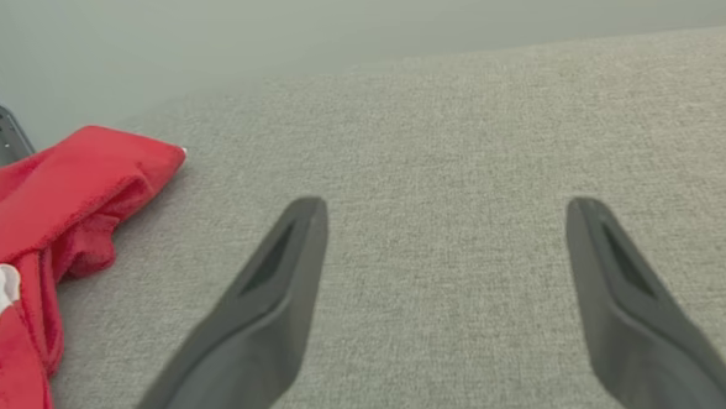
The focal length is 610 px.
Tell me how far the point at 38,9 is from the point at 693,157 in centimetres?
74.2

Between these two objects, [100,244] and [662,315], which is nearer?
[662,315]

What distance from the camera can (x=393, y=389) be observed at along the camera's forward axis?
0.606ft

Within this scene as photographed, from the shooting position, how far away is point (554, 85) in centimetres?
31.3

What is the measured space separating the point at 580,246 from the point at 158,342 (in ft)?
0.57

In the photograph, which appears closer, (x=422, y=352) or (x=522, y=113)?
(x=422, y=352)

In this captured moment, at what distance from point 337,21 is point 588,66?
0.41m

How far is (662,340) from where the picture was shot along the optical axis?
0.07 meters

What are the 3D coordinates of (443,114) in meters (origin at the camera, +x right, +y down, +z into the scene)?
(0.042, -0.047, 0.310)

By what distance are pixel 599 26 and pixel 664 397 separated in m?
0.66

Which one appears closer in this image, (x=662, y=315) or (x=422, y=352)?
(x=662, y=315)

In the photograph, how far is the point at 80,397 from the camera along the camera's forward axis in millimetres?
215

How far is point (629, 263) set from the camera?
87mm

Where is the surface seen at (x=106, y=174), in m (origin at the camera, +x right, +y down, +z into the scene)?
(-0.110, -0.013, 0.271)

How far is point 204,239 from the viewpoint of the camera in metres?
0.27

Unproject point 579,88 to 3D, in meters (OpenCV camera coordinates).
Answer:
(0.113, -0.061, 0.304)

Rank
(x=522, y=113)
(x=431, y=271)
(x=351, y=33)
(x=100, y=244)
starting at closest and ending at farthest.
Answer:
(x=431, y=271)
(x=100, y=244)
(x=522, y=113)
(x=351, y=33)

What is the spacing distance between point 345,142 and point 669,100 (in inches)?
6.30

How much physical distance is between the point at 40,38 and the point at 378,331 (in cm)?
71.9

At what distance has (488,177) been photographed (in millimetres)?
255

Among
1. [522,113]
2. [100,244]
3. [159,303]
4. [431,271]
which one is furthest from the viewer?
[522,113]

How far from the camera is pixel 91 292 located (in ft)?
0.86

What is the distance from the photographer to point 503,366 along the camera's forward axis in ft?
0.59
